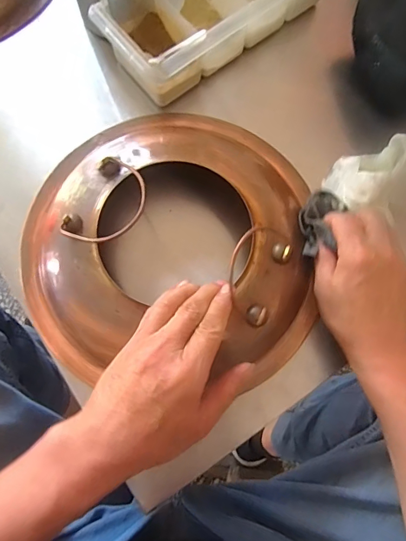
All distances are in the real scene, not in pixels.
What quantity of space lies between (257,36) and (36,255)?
0.33 m

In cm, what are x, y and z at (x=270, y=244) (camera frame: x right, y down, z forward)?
(6.0, -2.4, 36.7)

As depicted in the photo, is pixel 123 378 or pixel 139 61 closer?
pixel 123 378

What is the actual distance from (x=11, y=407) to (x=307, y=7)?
531mm

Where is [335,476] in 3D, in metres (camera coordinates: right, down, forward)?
(0.139, 0.217, 0.430)

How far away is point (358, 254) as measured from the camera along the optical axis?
1.109 feet

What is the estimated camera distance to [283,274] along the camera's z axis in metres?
0.38

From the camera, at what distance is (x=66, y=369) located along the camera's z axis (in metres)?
0.38

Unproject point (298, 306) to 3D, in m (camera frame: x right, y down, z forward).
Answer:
(0.090, 0.034, 0.387)

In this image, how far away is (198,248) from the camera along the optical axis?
459mm

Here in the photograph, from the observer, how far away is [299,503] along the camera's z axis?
0.41 meters

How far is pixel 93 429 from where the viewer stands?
0.922 feet

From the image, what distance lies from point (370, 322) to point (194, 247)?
205 mm

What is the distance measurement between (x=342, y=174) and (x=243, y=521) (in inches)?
14.15

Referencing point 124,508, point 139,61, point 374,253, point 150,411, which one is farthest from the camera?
point 124,508

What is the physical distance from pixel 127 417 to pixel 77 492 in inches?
2.27

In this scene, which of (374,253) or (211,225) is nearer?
(374,253)

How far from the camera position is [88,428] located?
11.23 inches

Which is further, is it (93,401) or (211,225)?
(211,225)

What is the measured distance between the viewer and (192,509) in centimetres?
39.6

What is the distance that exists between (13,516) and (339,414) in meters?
0.41

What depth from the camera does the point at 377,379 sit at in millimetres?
323

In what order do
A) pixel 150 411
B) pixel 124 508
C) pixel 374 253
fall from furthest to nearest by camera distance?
pixel 124 508 > pixel 374 253 > pixel 150 411
